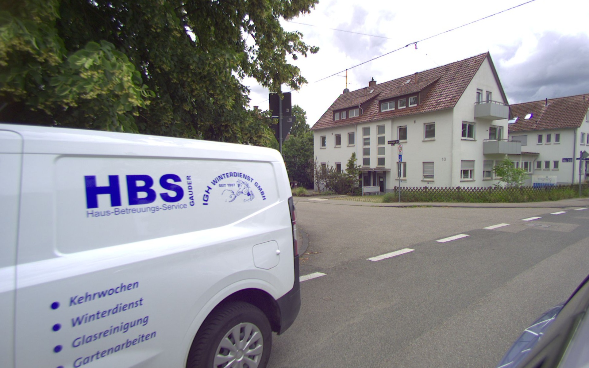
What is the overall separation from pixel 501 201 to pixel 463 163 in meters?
6.83

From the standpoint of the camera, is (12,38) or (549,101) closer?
(12,38)

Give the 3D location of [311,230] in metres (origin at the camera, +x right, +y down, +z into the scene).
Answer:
(0.68, 1.56, 9.86)

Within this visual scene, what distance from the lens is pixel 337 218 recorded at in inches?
482

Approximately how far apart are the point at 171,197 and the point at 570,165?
47.1 meters

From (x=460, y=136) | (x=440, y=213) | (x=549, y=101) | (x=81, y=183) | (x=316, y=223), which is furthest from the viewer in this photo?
(x=549, y=101)

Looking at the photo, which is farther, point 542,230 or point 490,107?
point 490,107

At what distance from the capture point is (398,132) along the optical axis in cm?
2657

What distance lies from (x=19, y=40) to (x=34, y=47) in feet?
0.33

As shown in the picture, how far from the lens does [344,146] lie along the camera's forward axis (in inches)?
1270

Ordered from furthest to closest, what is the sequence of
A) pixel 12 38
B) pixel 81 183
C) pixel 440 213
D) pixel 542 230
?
pixel 440 213
pixel 542 230
pixel 12 38
pixel 81 183

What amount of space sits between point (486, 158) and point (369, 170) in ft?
30.9

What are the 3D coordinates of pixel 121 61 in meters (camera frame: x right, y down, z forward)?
(-1.19, -0.81, 2.14)

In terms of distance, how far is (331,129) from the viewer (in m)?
34.0

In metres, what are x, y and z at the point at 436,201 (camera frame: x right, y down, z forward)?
(8.38, 1.15, 17.56)

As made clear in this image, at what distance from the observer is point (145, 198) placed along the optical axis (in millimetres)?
1784

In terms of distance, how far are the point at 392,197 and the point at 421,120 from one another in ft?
29.6

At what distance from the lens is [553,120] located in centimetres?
3669

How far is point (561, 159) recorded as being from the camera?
36.0 meters

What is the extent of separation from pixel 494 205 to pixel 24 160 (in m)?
18.3

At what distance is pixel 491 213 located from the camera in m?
12.6

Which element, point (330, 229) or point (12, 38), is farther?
point (330, 229)

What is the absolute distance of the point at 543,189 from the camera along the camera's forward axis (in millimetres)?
17726
